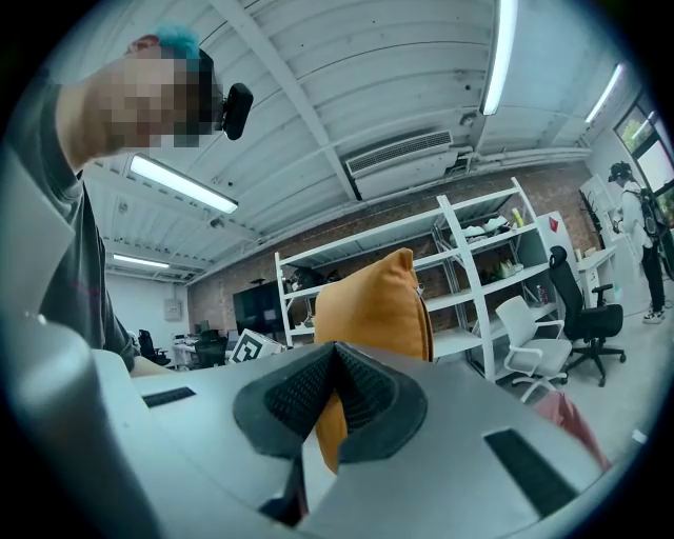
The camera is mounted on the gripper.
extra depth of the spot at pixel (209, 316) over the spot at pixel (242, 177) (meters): 1.76
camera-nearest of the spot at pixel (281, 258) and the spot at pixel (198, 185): spot at pixel (198, 185)
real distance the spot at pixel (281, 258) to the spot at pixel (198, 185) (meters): 1.75
